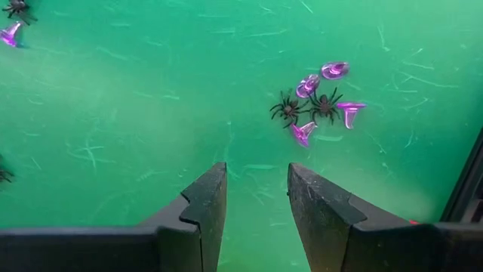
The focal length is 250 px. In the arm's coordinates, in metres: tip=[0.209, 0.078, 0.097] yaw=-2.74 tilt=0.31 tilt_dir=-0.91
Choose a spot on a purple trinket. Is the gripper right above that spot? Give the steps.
Purple trinket: pixel (351, 106)
Spot straight below the gripper: (261, 148)
Offset right in the picture ≈ 0.076 m
Offset up in the picture ≈ 0.036 m
Picture right, in the arm's axes = (cos(yaw), sin(yaw)) = (cos(-2.74), sin(-2.74)) = (-0.920, -0.391)
Picture up, in the arm's axes = (-sin(yaw), cos(yaw)) = (0.391, -0.920)
Move = offset right × picture right + offset up × picture up = 0.076 × (-0.920, -0.391) + 0.036 × (0.391, -0.920) = (-0.056, -0.063) m
Target = tip + move = (0.209, 0.078) + (-0.056, -0.063) = (0.153, 0.015) m
Length of the move = √((-0.056)² + (-0.063)²) = 0.084 m
Lined up (within 0.02 m)? 0.084 ≥ 0.02, so no
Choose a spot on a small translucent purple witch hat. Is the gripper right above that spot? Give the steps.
Small translucent purple witch hat: pixel (334, 70)
Spot straight below the gripper: (261, 148)
Offset right in the picture ≈ 0.062 m
Offset up in the picture ≈ 0.067 m
Picture right, in the arm's axes = (cos(yaw), sin(yaw)) = (cos(-2.74), sin(-2.74)) = (-0.920, -0.391)
Picture up, in the arm's axes = (-sin(yaw), cos(yaw)) = (0.391, -0.920)
Move = offset right × picture right + offset up × picture up = 0.062 × (-0.920, -0.391) + 0.067 × (0.391, -0.920) = (-0.031, -0.086) m
Target = tip + move = (0.209, 0.078) + (-0.031, -0.086) = (0.178, -0.008) m
Length of the move = √((-0.031)² + (-0.086)²) = 0.091 m
Lined up (within 0.02 m)? 0.091 ≥ 0.02, so no
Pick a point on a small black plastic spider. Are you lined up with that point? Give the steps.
Small black plastic spider: pixel (287, 106)
Spot straight below the gripper: (261, 148)
Offset right in the picture ≈ 0.022 m
Offset up in the picture ≈ 0.036 m
Picture right, in the arm's axes = (cos(yaw), sin(yaw)) = (cos(-2.74), sin(-2.74)) = (-0.920, -0.391)
Picture up, in the arm's axes = (-sin(yaw), cos(yaw)) = (0.391, -0.920)
Move = offset right × picture right + offset up × picture up = 0.022 × (-0.920, -0.391) + 0.036 × (0.391, -0.920) = (-0.006, -0.042) m
Target = tip + move = (0.209, 0.078) + (-0.006, -0.042) = (0.203, 0.036) m
Length of the move = √((-0.006)² + (-0.042)²) = 0.042 m
Lined up (within 0.02 m)? 0.042 ≥ 0.02, so no
